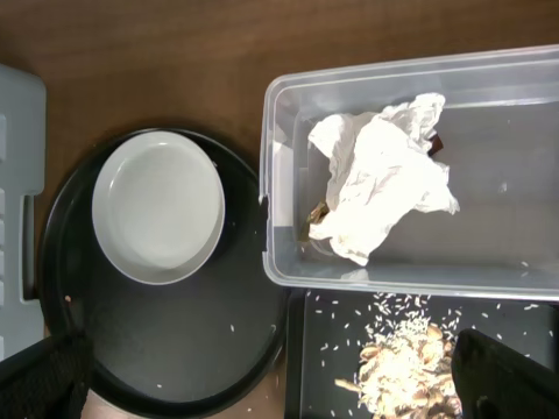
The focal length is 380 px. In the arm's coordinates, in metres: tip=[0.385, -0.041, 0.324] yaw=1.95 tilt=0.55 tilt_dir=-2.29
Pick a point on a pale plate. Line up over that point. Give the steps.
Pale plate: at (158, 193)
Where the gripper would land: (350, 259)
Offset right in the image ≈ -0.242 m
Offset up in the image ≈ 0.073 m
Image right, in the arm's axes = (cos(yaw), sin(yaw)) = (cos(1.95), sin(1.95)) = (-0.370, 0.929)
Image up, in the arm's axes = (-sin(yaw), cos(yaw)) = (-0.929, -0.370)
Move = offset right × image right + offset up × image up = -0.242 × (-0.370, 0.929) + 0.073 × (-0.929, -0.370) = (0.022, -0.252) m
Target = tip + move = (0.385, -0.041) + (0.022, -0.252) = (0.407, -0.293) m
Distance to move = √(0.022² + (-0.252)²) = 0.253 m
Lined up already (within 0.02 m)? 0.253 ≥ 0.02, so no
